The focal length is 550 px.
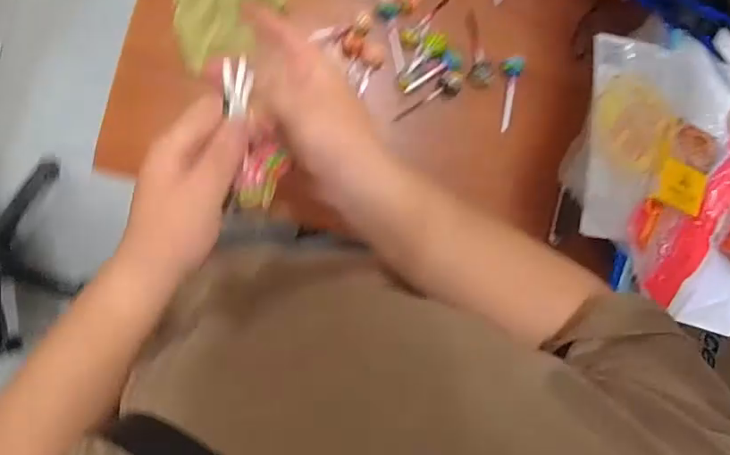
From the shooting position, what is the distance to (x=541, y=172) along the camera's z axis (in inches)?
24.23

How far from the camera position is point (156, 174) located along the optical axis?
0.922ft

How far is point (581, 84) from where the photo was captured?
0.621 m

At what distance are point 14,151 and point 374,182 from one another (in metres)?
1.307

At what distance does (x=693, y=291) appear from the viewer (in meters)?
0.521

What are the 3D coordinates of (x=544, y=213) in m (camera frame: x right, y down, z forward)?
(0.210, -0.014, 0.618)

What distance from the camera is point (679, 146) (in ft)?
1.639

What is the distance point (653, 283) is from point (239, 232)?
0.430 metres

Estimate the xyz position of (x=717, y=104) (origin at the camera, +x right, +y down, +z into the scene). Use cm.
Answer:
(41.0, -13.1, 52.4)

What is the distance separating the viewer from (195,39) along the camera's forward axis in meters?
0.523

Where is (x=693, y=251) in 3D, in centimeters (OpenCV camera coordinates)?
(35.8, 3.0, 51.7)

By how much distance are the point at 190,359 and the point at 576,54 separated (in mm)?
569

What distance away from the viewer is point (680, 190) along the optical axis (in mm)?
492

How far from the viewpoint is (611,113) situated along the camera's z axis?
1.662 feet

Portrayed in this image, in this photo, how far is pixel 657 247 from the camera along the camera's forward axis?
516 millimetres

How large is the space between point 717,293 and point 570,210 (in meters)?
0.211
